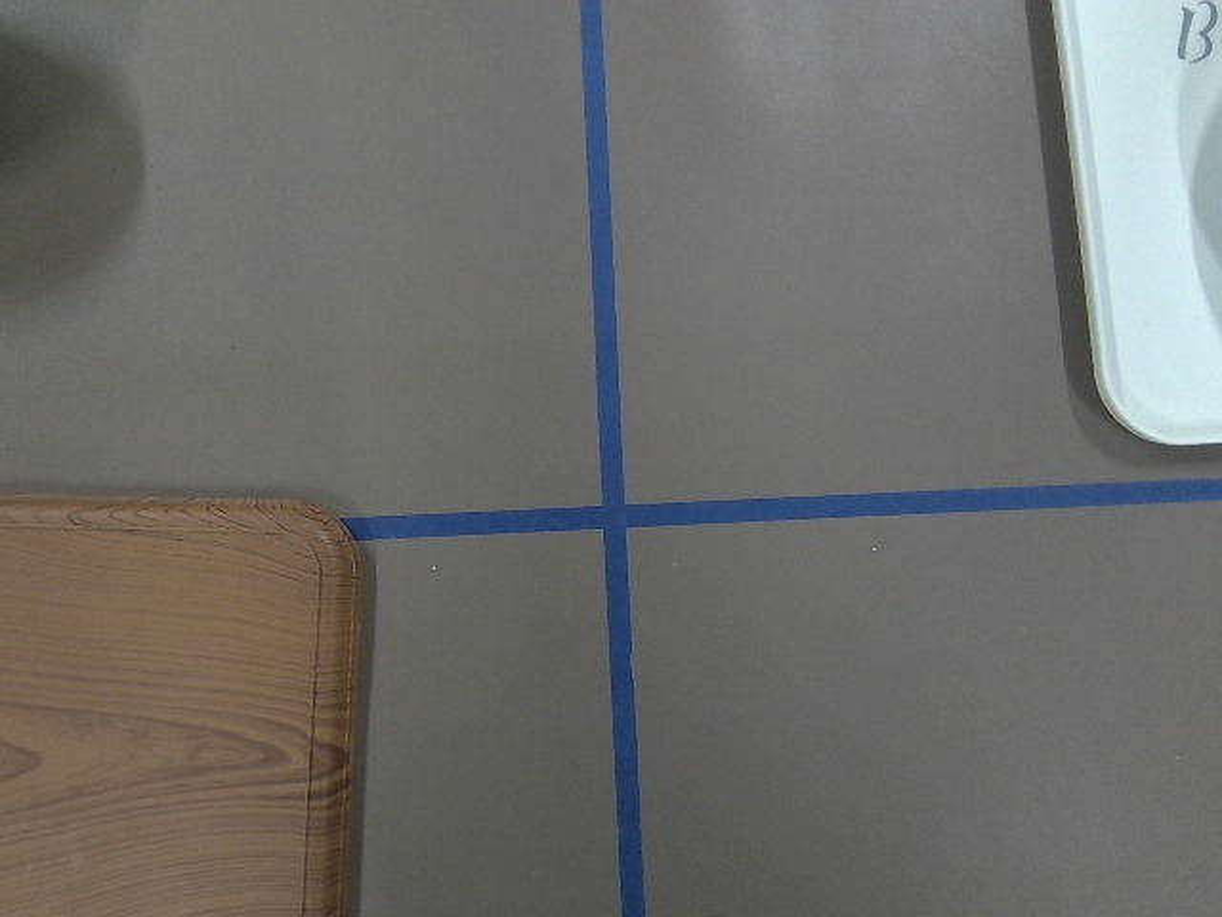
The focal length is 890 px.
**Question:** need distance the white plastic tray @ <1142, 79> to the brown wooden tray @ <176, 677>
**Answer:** Roughly 50.7 centimetres.

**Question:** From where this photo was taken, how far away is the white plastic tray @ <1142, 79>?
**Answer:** Looks like 41.5 centimetres.

